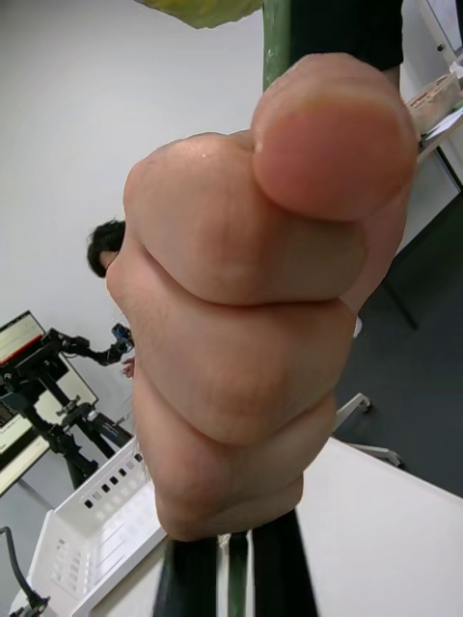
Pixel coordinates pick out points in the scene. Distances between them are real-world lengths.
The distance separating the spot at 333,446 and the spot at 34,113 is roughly 233 centimetres.
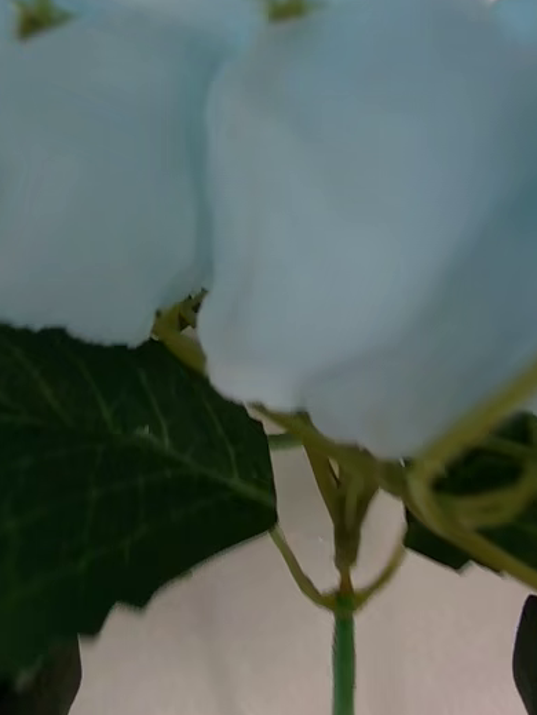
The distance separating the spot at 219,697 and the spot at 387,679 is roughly 5 centimetres.
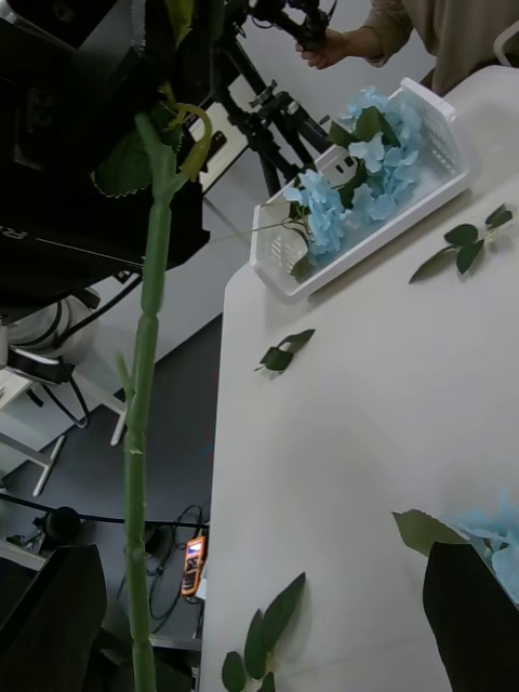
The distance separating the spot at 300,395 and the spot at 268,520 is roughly 18 centimetres.
